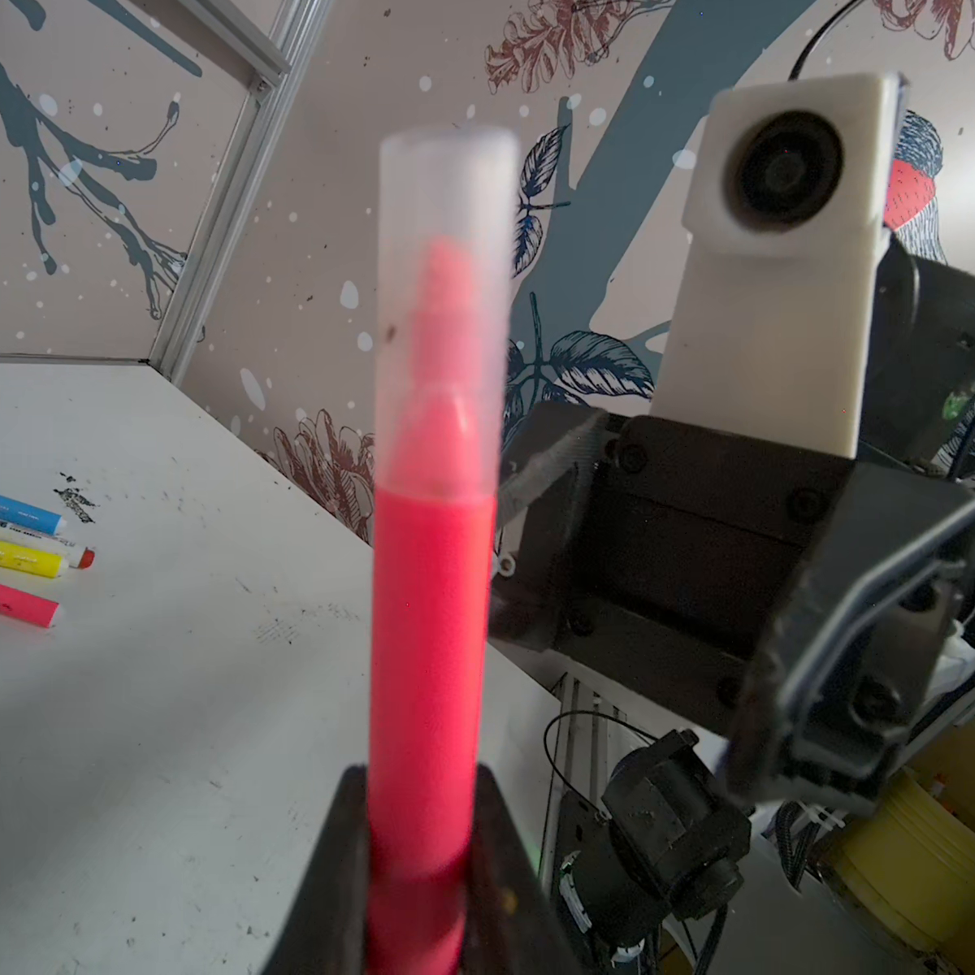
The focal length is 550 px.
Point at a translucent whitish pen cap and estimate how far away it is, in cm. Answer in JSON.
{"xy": [468, 167], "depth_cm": 5.5}
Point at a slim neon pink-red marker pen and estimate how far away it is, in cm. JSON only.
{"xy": [462, 275], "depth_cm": 5.7}
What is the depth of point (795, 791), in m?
0.09
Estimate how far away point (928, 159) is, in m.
0.51
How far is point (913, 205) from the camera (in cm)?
51.9
